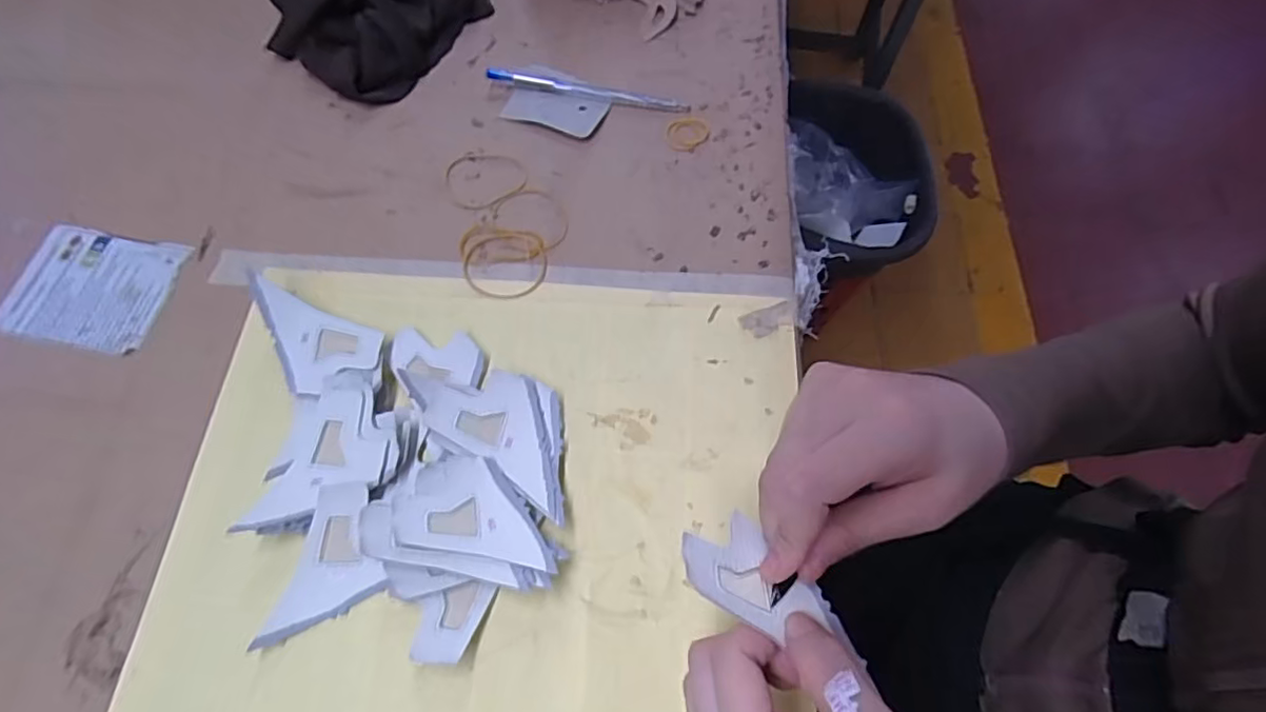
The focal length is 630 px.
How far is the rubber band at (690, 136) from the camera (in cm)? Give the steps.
Opposite edges: (665, 133), (710, 133)
Actual size across the line of sight ≈ 3.1 cm
Size in pixels = 710 - 665 = 45 px
Distance from the camera = focal length * actual size / size in pixels = 630 * 3.1 / 45 = 43.4 cm
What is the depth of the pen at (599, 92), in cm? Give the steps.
Opposite edges: (485, 73), (689, 110)
Actual size across the line of sight ≈ 14.3 cm
Size in pixels = sqrt((689 - 485)^2 + (110 - 73)^2) = 207 px
Distance from the camera = focal length * actual size / size in pixels = 630 * 14.3 / 207 = 43.5 cm
